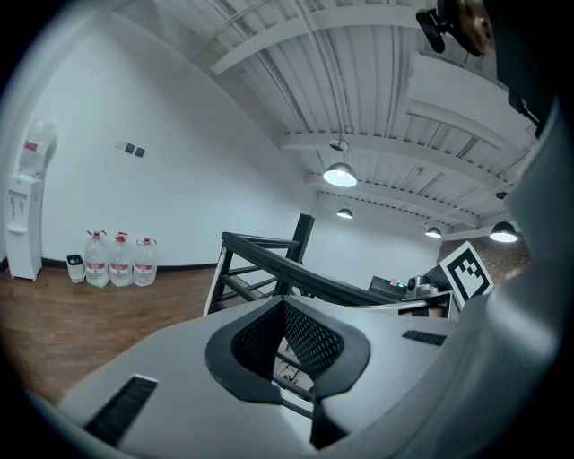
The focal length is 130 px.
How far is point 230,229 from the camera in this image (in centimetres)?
230.9

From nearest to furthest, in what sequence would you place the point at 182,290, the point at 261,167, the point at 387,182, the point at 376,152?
1. the point at 182,290
2. the point at 376,152
3. the point at 261,167
4. the point at 387,182

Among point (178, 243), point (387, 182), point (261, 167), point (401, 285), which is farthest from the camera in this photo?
point (401, 285)

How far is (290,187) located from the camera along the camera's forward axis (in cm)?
372.0

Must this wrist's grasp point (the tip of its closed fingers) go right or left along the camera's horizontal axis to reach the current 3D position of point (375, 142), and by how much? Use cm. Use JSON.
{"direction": "right", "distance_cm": 153.8}

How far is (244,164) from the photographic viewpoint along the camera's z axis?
215.0cm

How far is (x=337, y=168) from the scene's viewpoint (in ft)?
5.627

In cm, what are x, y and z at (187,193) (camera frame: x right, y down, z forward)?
(-126.7, -45.2, 149.8)

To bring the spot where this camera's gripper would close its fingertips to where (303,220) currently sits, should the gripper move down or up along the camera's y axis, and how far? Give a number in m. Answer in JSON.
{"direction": "up", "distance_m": 0.139}

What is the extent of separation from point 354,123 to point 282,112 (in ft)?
4.254

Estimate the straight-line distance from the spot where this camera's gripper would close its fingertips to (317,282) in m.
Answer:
0.392

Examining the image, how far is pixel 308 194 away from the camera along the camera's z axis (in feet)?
16.847

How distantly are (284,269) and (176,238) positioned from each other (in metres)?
1.759

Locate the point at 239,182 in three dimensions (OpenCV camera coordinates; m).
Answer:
(-0.799, -0.781, 2.175)

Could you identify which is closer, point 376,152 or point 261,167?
point 376,152

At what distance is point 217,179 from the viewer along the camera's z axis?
5.963ft

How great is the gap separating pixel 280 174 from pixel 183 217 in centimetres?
230.9

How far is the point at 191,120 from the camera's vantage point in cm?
117.5

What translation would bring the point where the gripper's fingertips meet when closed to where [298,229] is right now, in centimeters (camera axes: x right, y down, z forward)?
(14.2, -4.1, 151.9)

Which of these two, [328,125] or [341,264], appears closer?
[328,125]

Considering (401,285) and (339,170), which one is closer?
(339,170)

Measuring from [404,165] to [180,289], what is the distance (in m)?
4.473

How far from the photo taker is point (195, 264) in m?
1.841

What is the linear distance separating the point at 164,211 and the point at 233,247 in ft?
4.606

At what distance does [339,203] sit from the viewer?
5949 mm

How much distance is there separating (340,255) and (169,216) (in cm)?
599.5

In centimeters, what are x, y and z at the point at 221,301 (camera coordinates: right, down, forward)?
(-37.1, 42.3, 67.5)
